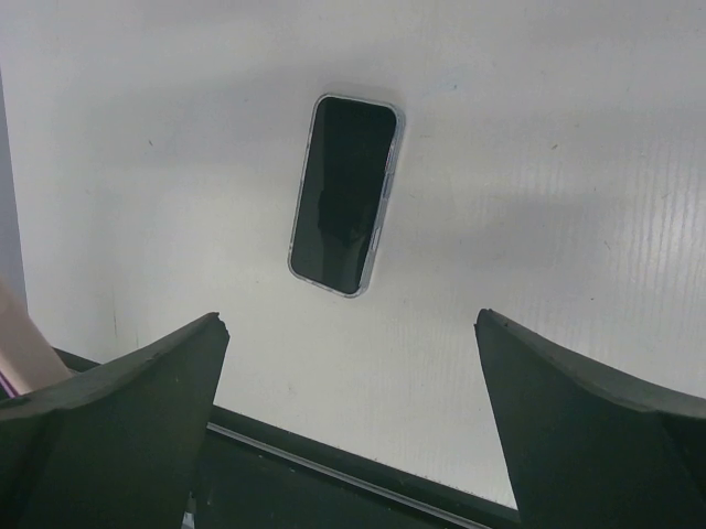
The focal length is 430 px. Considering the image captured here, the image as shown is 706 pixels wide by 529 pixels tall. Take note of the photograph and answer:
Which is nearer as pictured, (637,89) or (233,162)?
(637,89)

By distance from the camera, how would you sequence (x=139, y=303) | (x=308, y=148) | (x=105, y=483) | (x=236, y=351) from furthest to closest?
1. (x=139, y=303)
2. (x=236, y=351)
3. (x=308, y=148)
4. (x=105, y=483)

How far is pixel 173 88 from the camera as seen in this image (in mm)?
411

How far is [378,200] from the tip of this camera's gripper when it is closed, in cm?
18.5

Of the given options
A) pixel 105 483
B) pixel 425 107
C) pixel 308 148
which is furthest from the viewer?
pixel 308 148

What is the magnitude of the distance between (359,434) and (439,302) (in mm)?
142

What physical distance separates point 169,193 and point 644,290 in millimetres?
415

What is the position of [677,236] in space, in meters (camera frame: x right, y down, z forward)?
(0.186, -0.020, 0.245)

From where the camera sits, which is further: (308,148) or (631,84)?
(308,148)

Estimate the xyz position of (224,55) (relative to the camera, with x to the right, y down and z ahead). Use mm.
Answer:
(-114, -190, 377)

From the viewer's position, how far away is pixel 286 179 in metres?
0.365

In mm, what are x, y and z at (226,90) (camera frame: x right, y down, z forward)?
(-114, -160, 381)

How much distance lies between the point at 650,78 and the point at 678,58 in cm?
1.5

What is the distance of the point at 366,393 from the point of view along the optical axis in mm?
360

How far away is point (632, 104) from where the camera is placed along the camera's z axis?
0.805 feet

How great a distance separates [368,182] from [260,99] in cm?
12.8

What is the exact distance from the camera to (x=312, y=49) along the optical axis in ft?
1.098

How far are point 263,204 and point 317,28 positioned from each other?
0.485ft

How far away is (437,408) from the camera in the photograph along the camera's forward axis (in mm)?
332

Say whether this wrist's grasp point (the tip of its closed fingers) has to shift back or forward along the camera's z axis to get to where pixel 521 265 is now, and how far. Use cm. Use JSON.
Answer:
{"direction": "forward", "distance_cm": 13.8}

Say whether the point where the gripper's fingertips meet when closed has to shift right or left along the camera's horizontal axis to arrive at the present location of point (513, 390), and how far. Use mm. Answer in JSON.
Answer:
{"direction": "right", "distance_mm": 45}

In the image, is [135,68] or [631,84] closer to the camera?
[631,84]

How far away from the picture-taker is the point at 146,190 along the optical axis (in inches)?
17.79

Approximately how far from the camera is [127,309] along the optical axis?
500 mm

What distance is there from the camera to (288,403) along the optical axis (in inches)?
15.86

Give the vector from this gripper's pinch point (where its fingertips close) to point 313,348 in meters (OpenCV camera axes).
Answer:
(-0.034, 0.051, 0.229)

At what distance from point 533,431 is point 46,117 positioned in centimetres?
63.4
